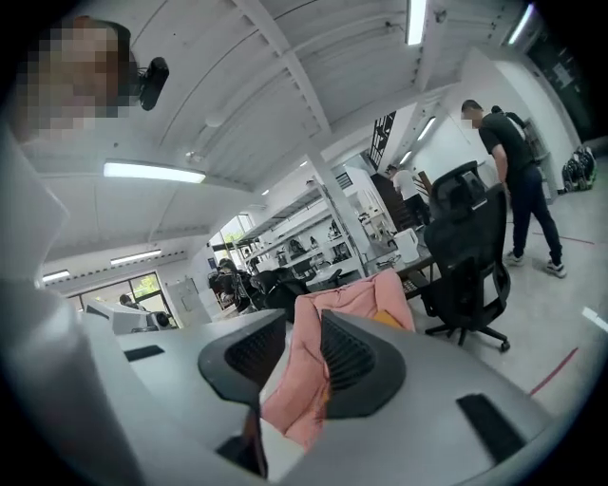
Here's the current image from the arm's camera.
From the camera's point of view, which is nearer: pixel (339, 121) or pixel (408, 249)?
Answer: Pixel (408, 249)
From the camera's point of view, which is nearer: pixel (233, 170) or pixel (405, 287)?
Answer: Pixel (405, 287)
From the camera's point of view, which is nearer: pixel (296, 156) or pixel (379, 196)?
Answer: Pixel (296, 156)
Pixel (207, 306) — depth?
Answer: 12.3 feet
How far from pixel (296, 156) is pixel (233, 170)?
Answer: 3.8 feet
